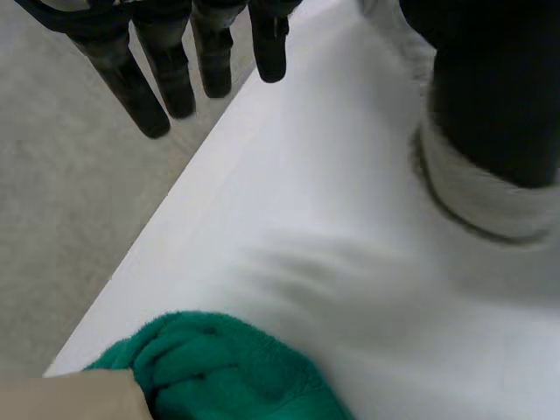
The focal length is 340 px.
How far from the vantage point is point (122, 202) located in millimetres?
560

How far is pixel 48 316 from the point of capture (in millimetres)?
501

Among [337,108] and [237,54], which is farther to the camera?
[237,54]

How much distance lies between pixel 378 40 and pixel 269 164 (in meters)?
0.227

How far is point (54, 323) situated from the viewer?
50.7 centimetres

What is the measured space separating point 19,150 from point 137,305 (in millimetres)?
268

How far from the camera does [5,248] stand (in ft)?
1.520

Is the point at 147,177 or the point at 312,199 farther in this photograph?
the point at 147,177

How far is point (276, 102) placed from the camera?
1.824 ft

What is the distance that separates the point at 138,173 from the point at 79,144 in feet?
0.317

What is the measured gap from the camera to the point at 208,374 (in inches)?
10.25

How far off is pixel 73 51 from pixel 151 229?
0.949 feet

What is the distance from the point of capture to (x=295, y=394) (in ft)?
0.706

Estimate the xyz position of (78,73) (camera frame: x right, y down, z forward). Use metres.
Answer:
(-0.302, -0.209, 0.507)

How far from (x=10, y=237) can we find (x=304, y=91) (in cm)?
46.3

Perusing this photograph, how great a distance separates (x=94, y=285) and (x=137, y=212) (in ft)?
0.438

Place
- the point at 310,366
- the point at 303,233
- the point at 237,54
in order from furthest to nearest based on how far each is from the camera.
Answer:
the point at 237,54, the point at 303,233, the point at 310,366

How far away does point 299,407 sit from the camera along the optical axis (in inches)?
8.16

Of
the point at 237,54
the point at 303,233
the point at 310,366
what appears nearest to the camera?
the point at 310,366

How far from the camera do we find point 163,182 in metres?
0.604

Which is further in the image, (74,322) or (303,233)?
(74,322)

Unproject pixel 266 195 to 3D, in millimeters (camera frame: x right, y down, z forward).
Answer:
(-18, -22, 432)

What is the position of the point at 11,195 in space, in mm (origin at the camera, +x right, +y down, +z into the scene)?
(-367, -24, 464)
